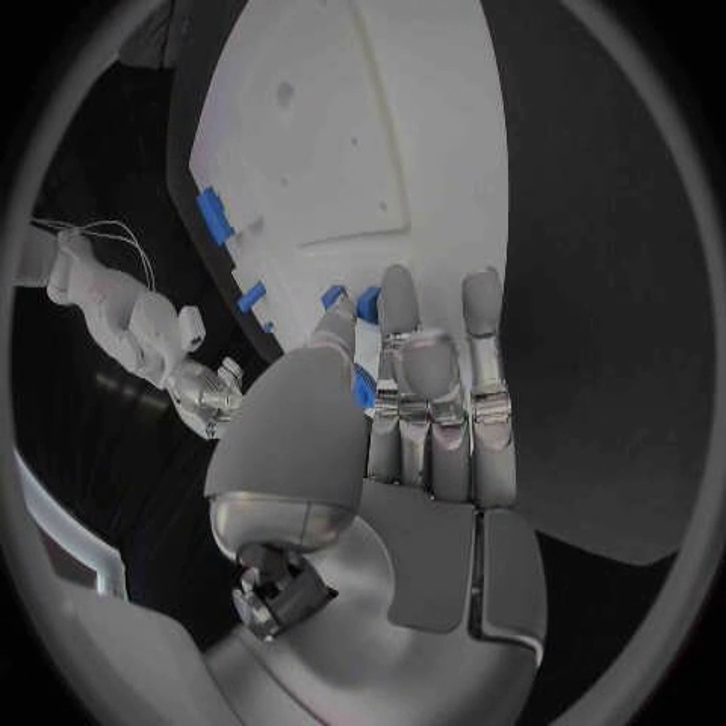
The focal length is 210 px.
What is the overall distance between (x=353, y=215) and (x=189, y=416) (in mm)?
330

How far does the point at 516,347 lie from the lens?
11.7 cm

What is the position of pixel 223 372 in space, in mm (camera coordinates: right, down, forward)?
(-232, 11, 290)

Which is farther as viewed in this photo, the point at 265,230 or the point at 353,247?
the point at 265,230

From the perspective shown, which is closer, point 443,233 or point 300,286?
point 443,233

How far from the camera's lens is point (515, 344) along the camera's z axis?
11.7cm

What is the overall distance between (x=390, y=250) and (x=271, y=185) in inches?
4.69

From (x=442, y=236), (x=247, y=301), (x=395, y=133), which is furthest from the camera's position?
(x=247, y=301)

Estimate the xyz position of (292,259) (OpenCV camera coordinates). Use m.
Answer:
(-0.075, -0.087, 0.195)

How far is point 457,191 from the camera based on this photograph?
85mm

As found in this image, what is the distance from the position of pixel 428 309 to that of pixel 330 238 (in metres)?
0.086

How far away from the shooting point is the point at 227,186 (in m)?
0.170

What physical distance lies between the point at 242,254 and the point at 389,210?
0.254m

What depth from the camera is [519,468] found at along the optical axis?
184 mm

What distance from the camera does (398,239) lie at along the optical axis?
12.1 cm

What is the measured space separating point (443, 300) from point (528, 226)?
66mm

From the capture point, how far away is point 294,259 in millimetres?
194

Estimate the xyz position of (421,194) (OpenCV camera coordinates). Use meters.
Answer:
(0.030, -0.075, 0.096)

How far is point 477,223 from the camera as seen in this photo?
8.9 centimetres

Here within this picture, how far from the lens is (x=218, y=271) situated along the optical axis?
449 mm

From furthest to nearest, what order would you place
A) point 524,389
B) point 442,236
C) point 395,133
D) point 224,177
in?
point 224,177
point 524,389
point 442,236
point 395,133

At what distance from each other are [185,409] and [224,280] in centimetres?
33.6

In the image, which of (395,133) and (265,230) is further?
(265,230)
